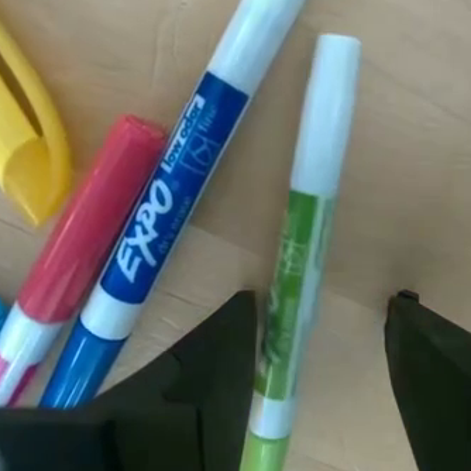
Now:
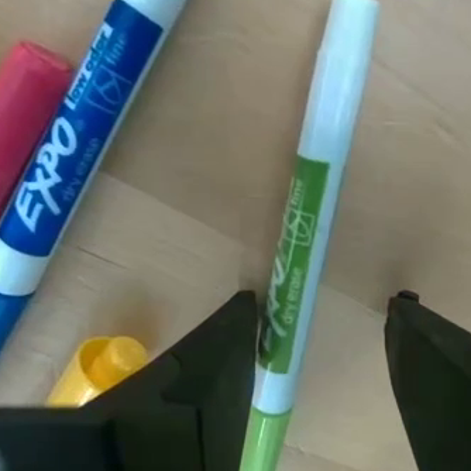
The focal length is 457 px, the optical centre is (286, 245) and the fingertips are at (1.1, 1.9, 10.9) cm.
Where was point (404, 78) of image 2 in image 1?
[470, 123]
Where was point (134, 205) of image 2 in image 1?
[219, 253]
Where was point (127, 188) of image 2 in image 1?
[214, 238]
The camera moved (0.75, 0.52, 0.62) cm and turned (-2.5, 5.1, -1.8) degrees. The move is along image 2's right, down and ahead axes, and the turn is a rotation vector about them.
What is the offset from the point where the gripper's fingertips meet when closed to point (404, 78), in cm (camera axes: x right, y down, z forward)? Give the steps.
Match in image 1: (470, 123)
Lens distortion: small
Without the rotation = (470, 123) rotated by (2.5, -5.1, 1.8) degrees = (430, 111)
Disparity in y = 111 − 78 = 33 px
Pixels from centre = 111 − 245 = -134 px
Depth = (focal length × move down − pixels from centre × move ahead) ÷ disparity = (457 × 0.52 − (-134) × 0.62) ÷ 33 = (237.64 − (-83.08)) ÷ 33 = 320.72 ÷ 33 = 9.7 cm
Right of the camera = (x − centre x) × depth ÷ focal length = (404 − 286) × 9.7 ÷ 457 = 2.5 cm
Down from the camera = (y − centre y) × depth ÷ focal length = (78 − 245) × 9.7 ÷ 457 = -3.5 cm
From the fingertips = (right, down, depth) − fingertips = (2.5, -3.5, 9.7) − (1.1, 1.9, 10.9) = (1.4, -5.4, -1.2) cm
If I closed now, would that point be between the fingertips? no
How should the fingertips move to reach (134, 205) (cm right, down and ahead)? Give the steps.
Match in image 1: (219, 253)
Lens distortion: small
Without the rotation = (219, 253) rotated by (2.5, -5.1, 1.8) degrees = (177, 230)
Disparity in x = 177 − 134 = 43 px
Pixels from centre = 177 − 286 = -109 px
Depth = (focal length × move right − pixels from centre × move ahead) ÷ disparity = (457 × 0.75 − (-109) × 0.62) ÷ 43 = (342.75 − (-67.58)) ÷ 43 = 410.33 ÷ 43 = 9.5 cm
Right of the camera = (x − centre x) × depth ÷ focal length = (134 − 286) × 9.5 ÷ 457 = -3.2 cm
Down from the camera = (y − centre y) × depth ÷ focal length = (205 − 245) × 9.5 ÷ 457 = -0.8 cm
From the fingertips = (right, down, depth) − fingertips = (-3.2, -0.8, 9.5) − (1.1, 1.9, 10.9) = (-4.3, -2.7, -1.4) cm
If I closed now, would that point be between the fingertips? no
